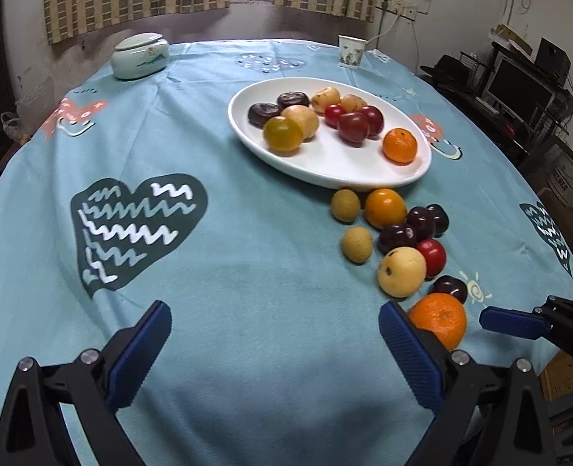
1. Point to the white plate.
(342, 167)
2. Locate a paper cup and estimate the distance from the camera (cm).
(351, 52), 51cm
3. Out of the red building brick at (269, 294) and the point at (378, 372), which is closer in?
no red building brick visible
